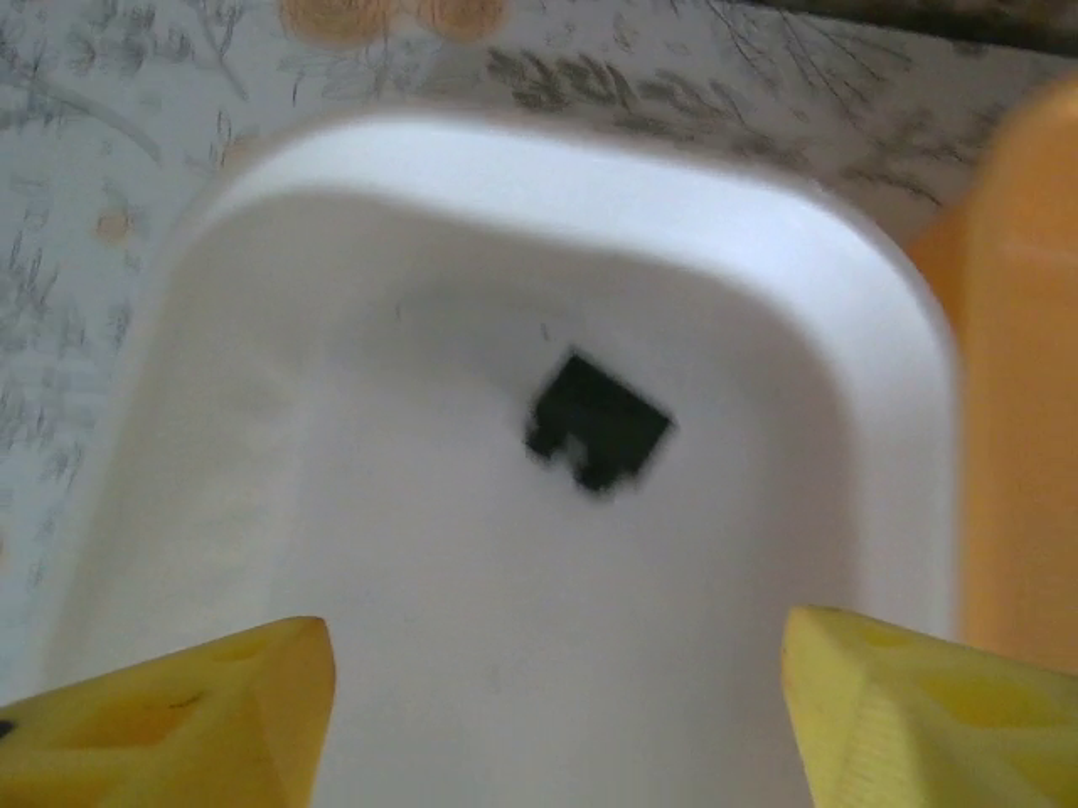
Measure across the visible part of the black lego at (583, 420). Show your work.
Physical span: about 3.0 cm
Edges: (542, 392), (648, 464)
Span in the image = sqrt((648 - 542)^2 + (464 - 392)^2) = 128 px
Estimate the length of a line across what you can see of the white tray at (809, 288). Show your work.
Physical span: about 15.8 cm
Edges: (114, 411), (954, 565)
Span in the image = sqrt((954 - 114)^2 + (565 - 411)^2) = 854 px
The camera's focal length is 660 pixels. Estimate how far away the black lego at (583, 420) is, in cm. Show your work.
Distance = focal length * physical span / span in the image = 660 * 3.0 / 128 = 15.5 cm
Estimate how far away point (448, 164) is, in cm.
13.7
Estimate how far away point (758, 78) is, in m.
0.21
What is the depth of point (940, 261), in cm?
15.9
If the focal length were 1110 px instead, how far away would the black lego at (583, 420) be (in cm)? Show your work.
Distance = focal length * physical span / span in the image = 1110 * 3.0 / 128 = 26.0 cm
